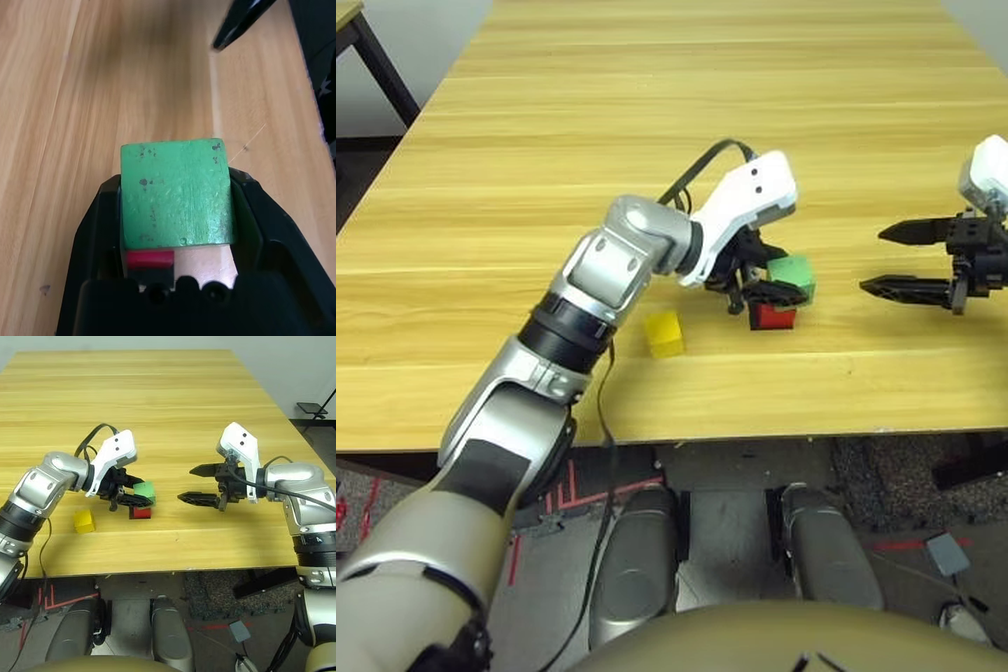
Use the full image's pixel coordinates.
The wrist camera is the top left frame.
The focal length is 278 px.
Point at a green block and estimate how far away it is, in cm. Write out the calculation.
Position in the image: (177, 192)
Edges: (121, 197), (231, 190)
Span in the image = √((231 − 121)² + (197 − 190)²) = 110 px
Real span ≈ 4.0 cm
Distance from the camera = focal length × real span ÷ span in the image = 278 × 4.0 ÷ 110 = 10.1 cm
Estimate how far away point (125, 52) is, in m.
0.27
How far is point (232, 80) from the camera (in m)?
0.25
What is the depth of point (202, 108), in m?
0.24
